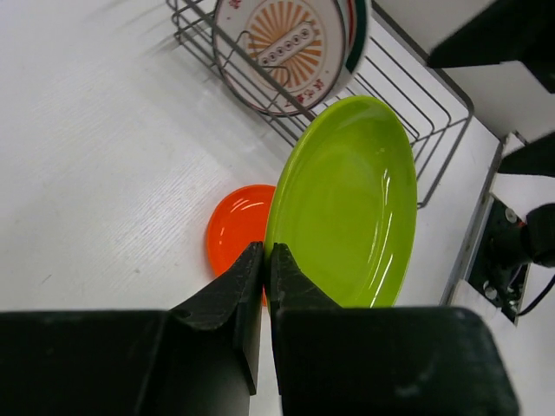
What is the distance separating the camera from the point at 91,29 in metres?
0.424

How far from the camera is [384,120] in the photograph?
0.194 m

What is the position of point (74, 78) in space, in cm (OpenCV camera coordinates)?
(-24.3, -15.9, 39.6)

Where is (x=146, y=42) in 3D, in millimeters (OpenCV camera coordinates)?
(-179, -228, 450)

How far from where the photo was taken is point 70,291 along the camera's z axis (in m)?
0.331

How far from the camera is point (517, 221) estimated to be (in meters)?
0.628

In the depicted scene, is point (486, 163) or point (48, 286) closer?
point (48, 286)

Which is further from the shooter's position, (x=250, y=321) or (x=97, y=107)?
(x=97, y=107)

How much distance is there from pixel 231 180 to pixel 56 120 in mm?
206

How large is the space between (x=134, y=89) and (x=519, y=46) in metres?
0.398

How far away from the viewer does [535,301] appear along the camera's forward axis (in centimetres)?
53.4

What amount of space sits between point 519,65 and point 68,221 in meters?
0.785

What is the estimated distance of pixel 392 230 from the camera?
232mm

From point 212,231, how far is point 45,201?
0.174 metres

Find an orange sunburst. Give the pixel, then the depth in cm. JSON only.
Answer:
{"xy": [290, 44], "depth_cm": 41.5}

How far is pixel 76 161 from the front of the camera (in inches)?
14.55

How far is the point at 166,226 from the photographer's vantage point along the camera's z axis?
38.6 cm

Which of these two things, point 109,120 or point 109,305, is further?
point 109,120
